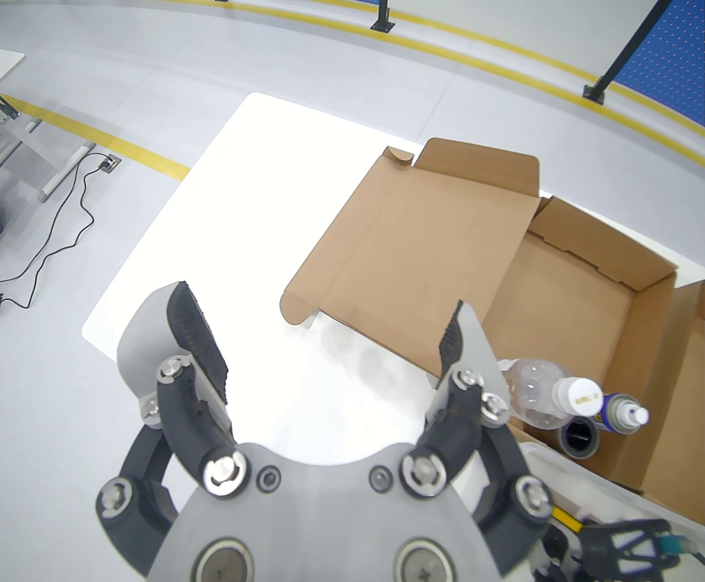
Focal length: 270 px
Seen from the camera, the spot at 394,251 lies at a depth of 0.4 m.
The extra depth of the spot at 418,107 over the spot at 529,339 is 1.2 m.
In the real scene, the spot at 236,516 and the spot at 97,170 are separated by 2.2 m, point to point.
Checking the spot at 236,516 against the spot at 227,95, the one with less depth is the spot at 236,516.
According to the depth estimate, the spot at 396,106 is 1.6 m from the camera.
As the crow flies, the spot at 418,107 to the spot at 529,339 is 1.7 m.
